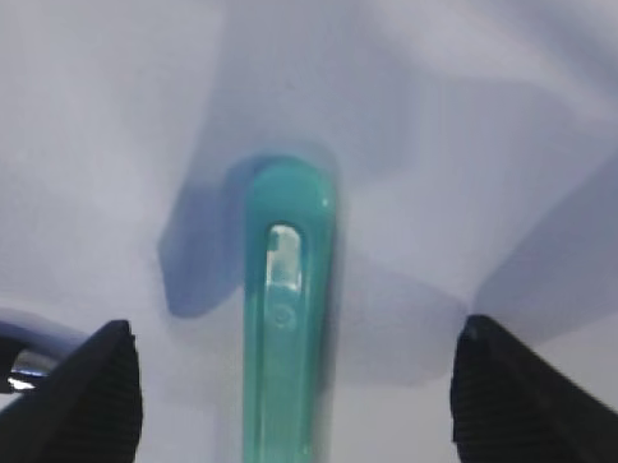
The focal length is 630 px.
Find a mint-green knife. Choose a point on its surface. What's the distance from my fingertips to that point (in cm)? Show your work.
Where the fingertips would meet: at (290, 337), depth ≈ 12.1 cm
Mint-green knife: at (290, 200), depth ≈ 10.7 cm
Ahead = object depth − fingertip depth = 10.7 − 12.1 = -1.4 cm
Right of the fingertips ≈ 0.0 cm
Down from the fingertips ≈ -2.6 cm
Total distance = √(ahead² + right² + down²) = √((-1.4)² + 0.0² + (-2.6)²) = 3.0 cm
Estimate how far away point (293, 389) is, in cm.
12.6
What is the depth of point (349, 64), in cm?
9.9
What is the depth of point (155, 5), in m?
0.099
